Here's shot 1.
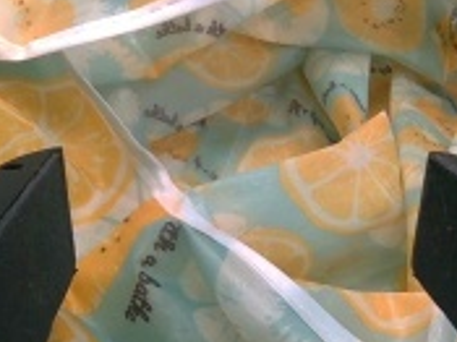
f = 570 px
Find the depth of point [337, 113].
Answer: 22.3 cm or so.
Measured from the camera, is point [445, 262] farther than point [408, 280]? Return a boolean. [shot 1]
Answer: False
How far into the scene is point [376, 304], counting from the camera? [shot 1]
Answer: The camera is 15.2 cm from point [376, 304].
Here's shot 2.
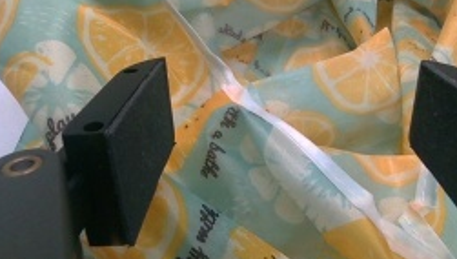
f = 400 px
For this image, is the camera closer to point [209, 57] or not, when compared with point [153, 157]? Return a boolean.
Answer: False
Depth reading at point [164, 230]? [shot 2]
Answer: 10.9 cm.
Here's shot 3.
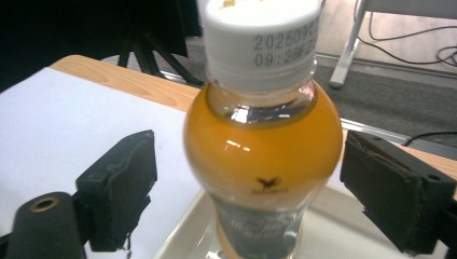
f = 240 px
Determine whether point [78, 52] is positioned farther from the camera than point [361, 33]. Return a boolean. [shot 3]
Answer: False
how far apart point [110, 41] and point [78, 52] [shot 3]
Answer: That's roughly 18.3 cm.
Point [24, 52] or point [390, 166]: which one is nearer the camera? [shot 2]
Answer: Point [24, 52] is closest.
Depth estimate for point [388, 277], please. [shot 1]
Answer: The depth is 18.7 cm.
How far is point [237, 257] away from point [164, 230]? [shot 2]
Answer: It comes to 2.1 cm.
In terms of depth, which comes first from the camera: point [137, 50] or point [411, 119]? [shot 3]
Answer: Point [411, 119] is closer.
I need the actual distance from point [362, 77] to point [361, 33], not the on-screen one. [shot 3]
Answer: Looks like 49.5 cm.
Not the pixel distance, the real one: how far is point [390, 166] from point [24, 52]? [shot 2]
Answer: Just about 13.1 cm.
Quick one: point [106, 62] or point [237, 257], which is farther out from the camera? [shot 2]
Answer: Point [106, 62] is more distant.
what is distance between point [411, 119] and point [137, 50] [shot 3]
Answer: Estimated: 145.3 cm.
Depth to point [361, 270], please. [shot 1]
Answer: 18.3 cm or so.
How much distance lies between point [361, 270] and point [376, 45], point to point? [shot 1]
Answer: I'd say 11.0 cm.
